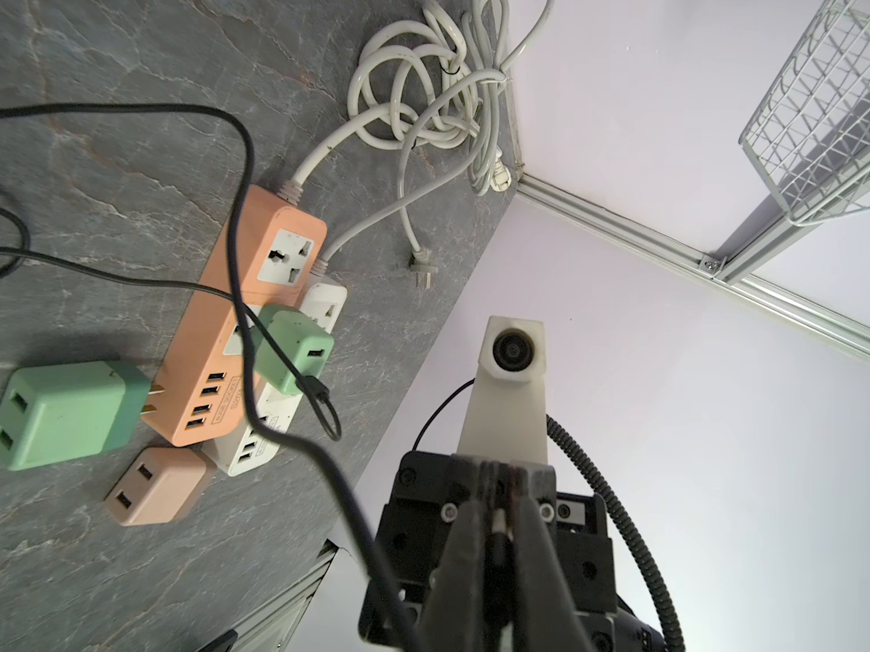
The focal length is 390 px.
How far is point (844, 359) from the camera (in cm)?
64.6
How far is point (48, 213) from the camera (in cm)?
16.7
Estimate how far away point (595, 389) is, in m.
0.686
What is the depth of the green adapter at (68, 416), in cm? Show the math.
True size ≈ 4.4 cm
Endpoints: (64, 364), (73, 458)
Size in the image = √((73 - 64)² + (458 - 364)²) = 94 px
Distance from the camera = focal length · true size / size in the image = 390 · 4.4 / 94 = 18.3 cm
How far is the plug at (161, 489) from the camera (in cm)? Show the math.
True size ≈ 5.1 cm
Endpoints: (130, 465), (190, 511)
Size in the image = √((190 - 130)² + (511 - 465)²) = 76 px
Distance from the camera = focal length · true size / size in the image = 390 · 5.1 / 76 = 26.2 cm
